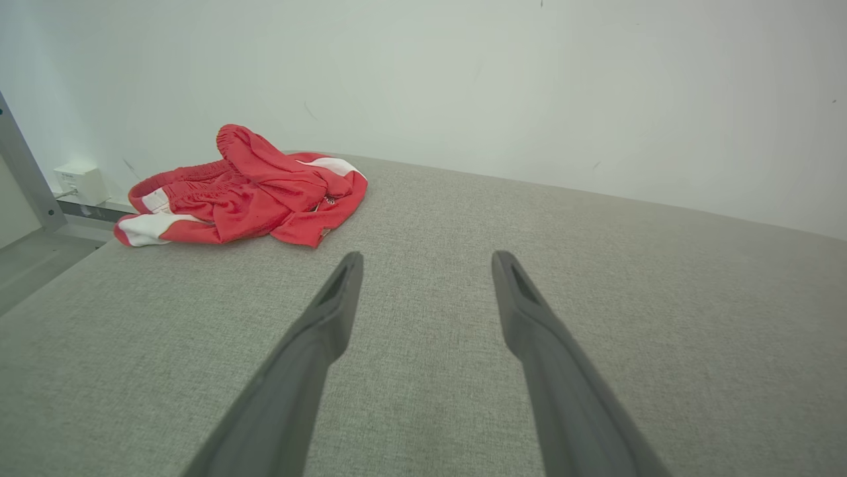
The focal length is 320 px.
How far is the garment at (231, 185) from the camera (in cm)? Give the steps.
Physical span: about 22.5 cm
Edges: (136, 185), (367, 186)
Span in pixels = sqrt((367 - 136)^2 + (186 - 185)^2) = 231 px
Distance = focal length * physical span / span in pixels = 320 * 22.5 / 231 = 31.2 cm
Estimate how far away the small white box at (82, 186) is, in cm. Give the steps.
Physical span: about 10.6 cm
Edges: (74, 163), (90, 205)
Span in pixels = sqrt((90 - 74)^2 + (205 - 163)^2) = 45 px
Distance = focal length * physical span / span in pixels = 320 * 10.6 / 45 = 75.4 cm
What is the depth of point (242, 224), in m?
0.270
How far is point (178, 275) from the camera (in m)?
0.244
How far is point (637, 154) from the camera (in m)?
0.600
